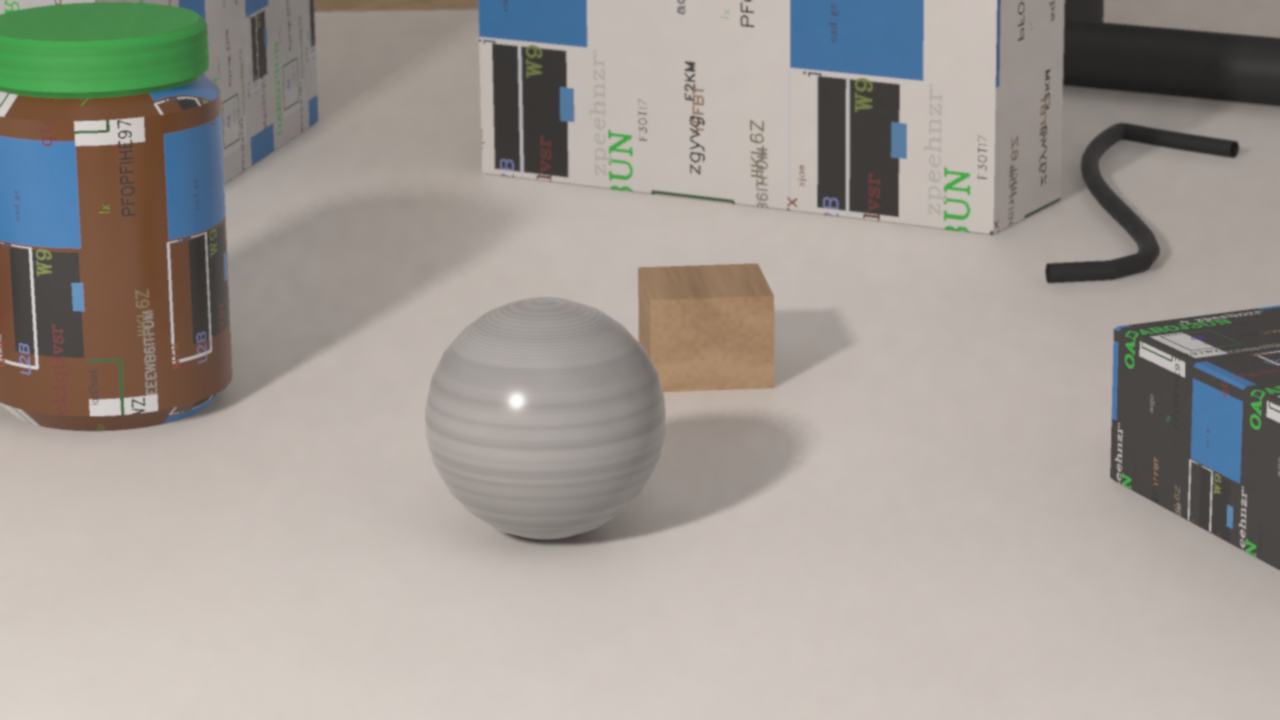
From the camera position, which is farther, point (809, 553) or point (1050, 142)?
point (1050, 142)

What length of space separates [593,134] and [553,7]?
0.044 meters

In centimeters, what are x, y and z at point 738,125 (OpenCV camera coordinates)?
(3.2, -7.7, 120.5)

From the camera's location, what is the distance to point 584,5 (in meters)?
1.224

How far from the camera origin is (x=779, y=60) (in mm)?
1191

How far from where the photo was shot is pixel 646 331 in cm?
100.9

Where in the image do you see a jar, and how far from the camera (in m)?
(110, 217), 0.951 m

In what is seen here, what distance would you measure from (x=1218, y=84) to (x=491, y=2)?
0.934 feet

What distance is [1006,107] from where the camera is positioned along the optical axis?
45.82 inches

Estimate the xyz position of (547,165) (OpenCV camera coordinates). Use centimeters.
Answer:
(-3.1, -6.6, 124.6)

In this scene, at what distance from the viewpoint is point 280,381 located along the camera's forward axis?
3.334 ft

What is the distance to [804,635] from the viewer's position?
81.5cm

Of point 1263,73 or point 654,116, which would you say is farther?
point 1263,73

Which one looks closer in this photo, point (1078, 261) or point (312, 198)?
point (1078, 261)

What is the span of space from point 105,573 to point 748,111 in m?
0.399

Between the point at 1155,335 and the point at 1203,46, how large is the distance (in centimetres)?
47.2

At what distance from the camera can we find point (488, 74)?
1.250 meters

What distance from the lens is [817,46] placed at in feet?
3.881
